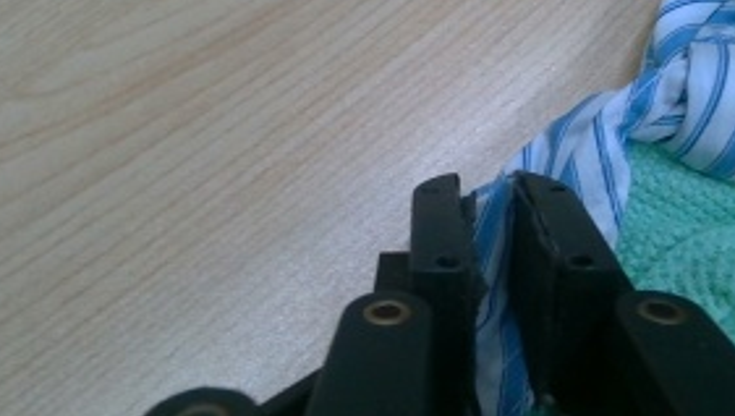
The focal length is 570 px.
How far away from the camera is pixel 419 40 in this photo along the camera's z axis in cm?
12.5

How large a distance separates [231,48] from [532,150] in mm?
68

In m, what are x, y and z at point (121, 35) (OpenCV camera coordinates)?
(-0.052, -0.037, 0.126)

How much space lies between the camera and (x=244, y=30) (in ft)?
0.41

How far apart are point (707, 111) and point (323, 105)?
7.4cm

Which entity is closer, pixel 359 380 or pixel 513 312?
pixel 359 380

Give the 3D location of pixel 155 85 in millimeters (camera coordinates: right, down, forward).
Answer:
(-44, -26, 123)

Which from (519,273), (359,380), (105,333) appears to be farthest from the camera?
(105,333)

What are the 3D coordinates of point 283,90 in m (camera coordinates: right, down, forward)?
(-0.017, -0.025, 0.122)

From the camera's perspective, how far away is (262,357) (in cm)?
10.7

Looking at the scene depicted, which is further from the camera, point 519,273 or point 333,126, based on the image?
point 333,126

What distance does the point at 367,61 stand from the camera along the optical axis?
124 millimetres

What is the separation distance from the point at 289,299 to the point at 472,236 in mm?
41

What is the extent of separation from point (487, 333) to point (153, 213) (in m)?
0.07

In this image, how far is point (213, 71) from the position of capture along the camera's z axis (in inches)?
4.88

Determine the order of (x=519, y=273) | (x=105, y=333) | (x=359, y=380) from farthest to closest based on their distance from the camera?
(x=105, y=333) → (x=519, y=273) → (x=359, y=380)

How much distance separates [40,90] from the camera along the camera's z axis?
12.3cm

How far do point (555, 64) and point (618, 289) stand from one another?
7.1 cm

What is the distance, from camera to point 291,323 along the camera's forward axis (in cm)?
10.9

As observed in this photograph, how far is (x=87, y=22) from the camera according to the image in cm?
12.7

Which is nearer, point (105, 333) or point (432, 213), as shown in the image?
point (432, 213)

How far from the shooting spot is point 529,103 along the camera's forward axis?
0.396 ft

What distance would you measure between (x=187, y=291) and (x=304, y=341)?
24 mm
